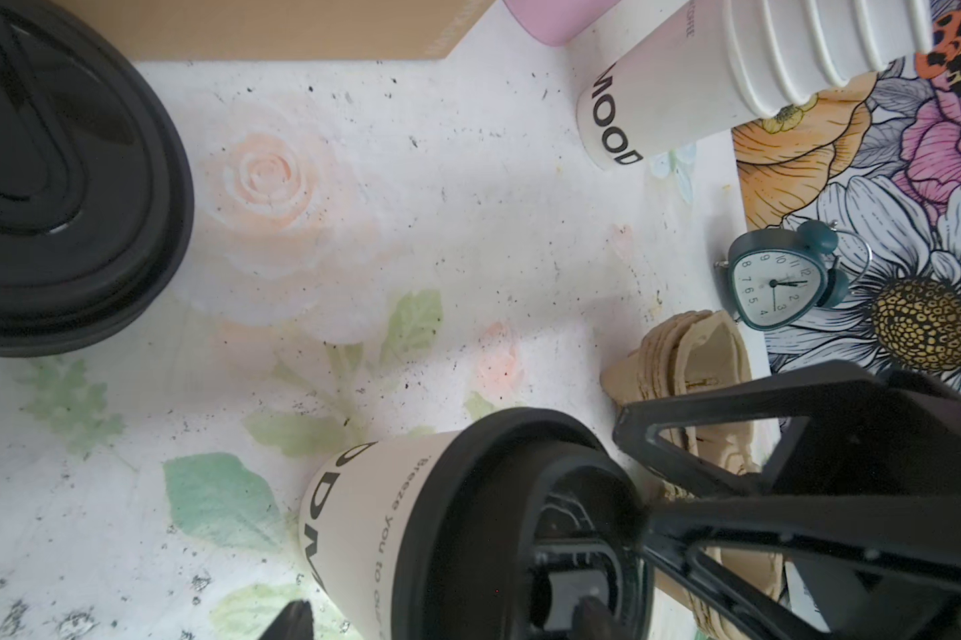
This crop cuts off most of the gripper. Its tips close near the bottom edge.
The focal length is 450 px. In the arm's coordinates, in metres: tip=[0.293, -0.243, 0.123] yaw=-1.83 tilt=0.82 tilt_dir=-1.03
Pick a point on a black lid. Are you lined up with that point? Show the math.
Black lid: at (9, 192)
Going straight down, the gripper lands at: (413, 606)
Gap right in the image ≈ -0.081 m
Gap up in the image ≈ 0.091 m
Image right, in the arm's axes = (cos(yaw), sin(yaw)) = (cos(-1.83), sin(-1.83)) = (-0.256, -0.967)
Image up, in the arm's axes = (-sin(yaw), cos(yaw)) = (0.967, -0.256)
Move = gap right · image right + gap up · image up = -0.081 · (-0.256, -0.967) + 0.091 · (0.967, -0.256) = (0.109, 0.055) m
Target = tip + move = (0.293, -0.243) + (0.109, 0.055) = (0.402, -0.188) m
Length of the move = √(0.109² + 0.055²) = 0.122 m
Lined up (within 0.02 m)? 0.122 ≥ 0.02, so no
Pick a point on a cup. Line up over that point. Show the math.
Cup: at (463, 532)
Going straight down, the gripper lands at: (413, 606)
Gap right in the image ≈ 0.010 m
Gap up in the image ≈ 0.016 m
Image right, in the arm's axes = (cos(yaw), sin(yaw)) = (cos(-1.83), sin(-1.83)) = (-0.256, -0.967)
Image up, in the arm's axes = (-sin(yaw), cos(yaw)) = (0.967, -0.256)
Move = gap right · image right + gap up · image up = 0.010 · (-0.256, -0.967) + 0.016 · (0.967, -0.256) = (0.013, -0.014) m
Target = tip + move = (0.293, -0.243) + (0.013, -0.014) = (0.306, -0.257) m
Length of the move = √(0.013² + (-0.014)²) = 0.019 m
Lined up before moving (within 0.02 m)? 0.019 < 0.02, so yes
